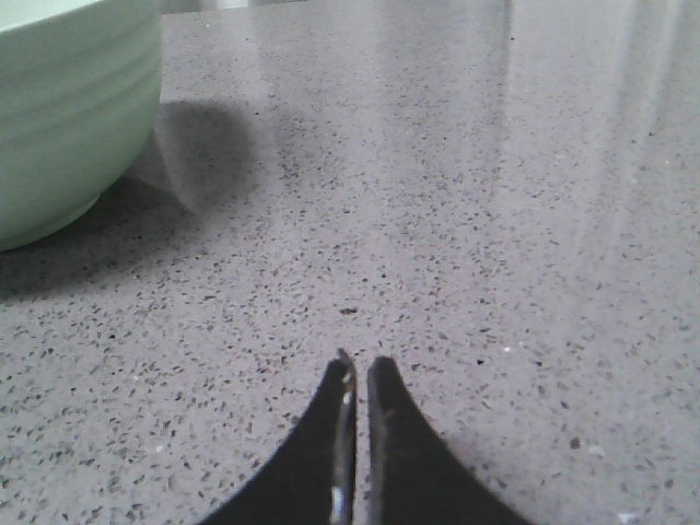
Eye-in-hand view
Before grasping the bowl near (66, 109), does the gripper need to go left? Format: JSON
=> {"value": true}
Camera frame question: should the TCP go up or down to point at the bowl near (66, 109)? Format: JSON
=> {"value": "up"}
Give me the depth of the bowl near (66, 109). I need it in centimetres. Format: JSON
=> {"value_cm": 19.1}
